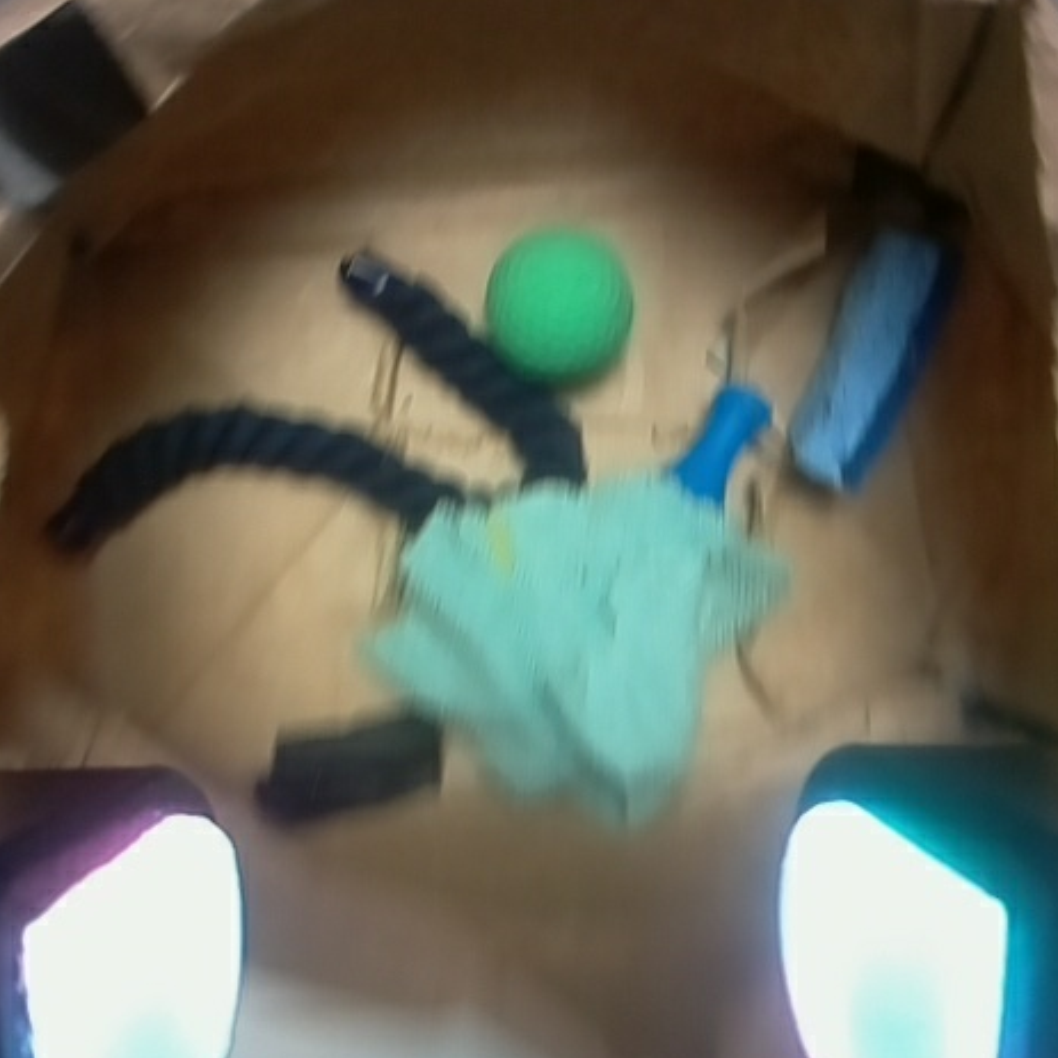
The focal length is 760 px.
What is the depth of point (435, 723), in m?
0.220
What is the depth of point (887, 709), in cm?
21.8
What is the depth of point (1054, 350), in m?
0.132
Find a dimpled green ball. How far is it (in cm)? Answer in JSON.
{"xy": [560, 302], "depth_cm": 21.1}
